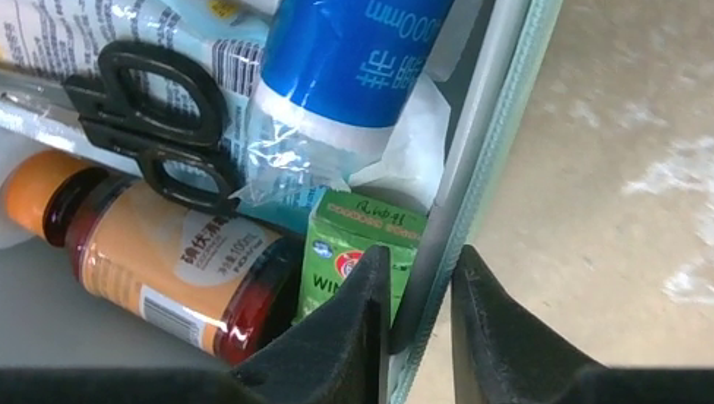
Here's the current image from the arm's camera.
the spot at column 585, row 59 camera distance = 17 cm.
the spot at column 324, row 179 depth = 18 cm.
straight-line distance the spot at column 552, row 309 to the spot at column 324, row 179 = 9 cm.
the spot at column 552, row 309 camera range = 21 cm.
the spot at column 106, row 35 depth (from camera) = 17 cm.
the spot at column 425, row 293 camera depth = 13 cm.
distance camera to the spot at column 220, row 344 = 19 cm.
